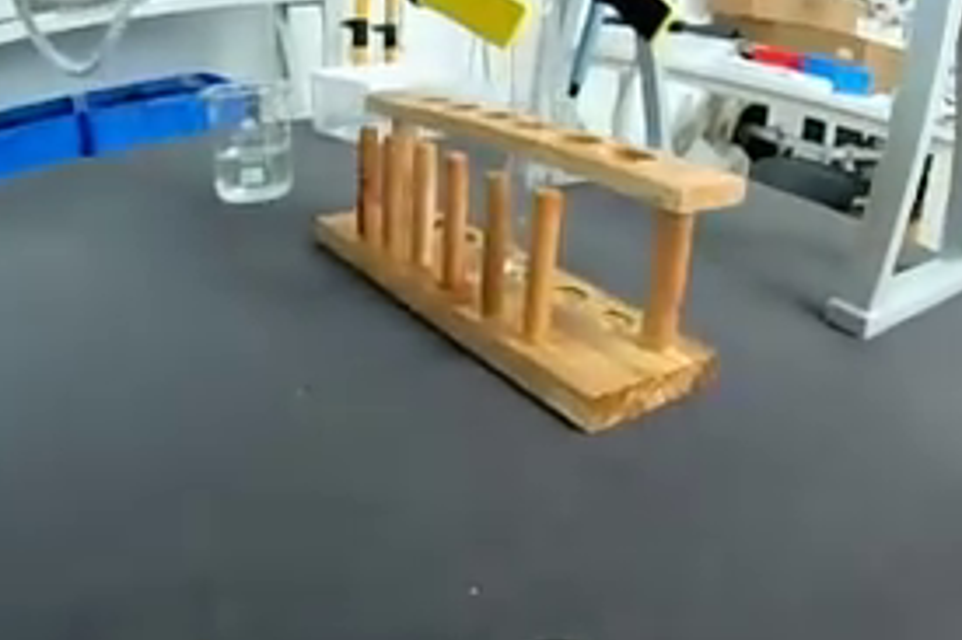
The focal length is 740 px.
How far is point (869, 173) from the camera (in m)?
3.113
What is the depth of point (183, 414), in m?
0.258
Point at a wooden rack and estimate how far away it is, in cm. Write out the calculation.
Pixel: (603, 358)
Endpoints: (494, 370), (563, 131)
Span in pixels = sqrt((563 - 494)**2 + (370 - 131)**2) = 249 px
True span ~ 9.8 cm
Depth = focal length * true span / span in pixels = 740 * 9.8 / 249 = 29.1 cm
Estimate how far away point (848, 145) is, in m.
2.999
